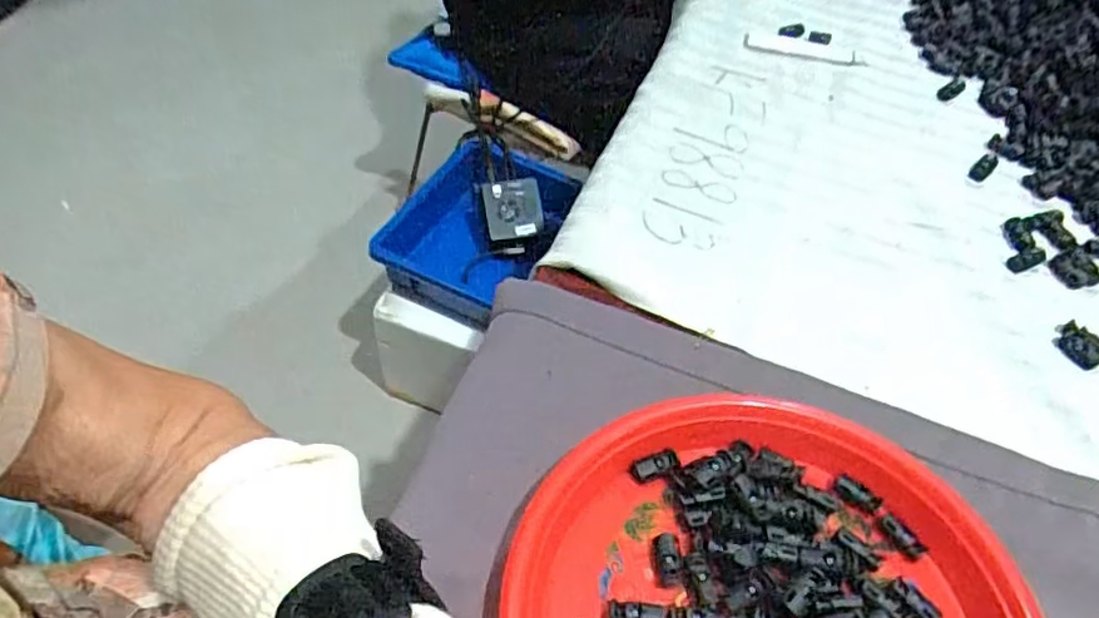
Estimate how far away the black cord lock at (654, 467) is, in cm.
41.3
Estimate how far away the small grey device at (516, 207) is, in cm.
90.9
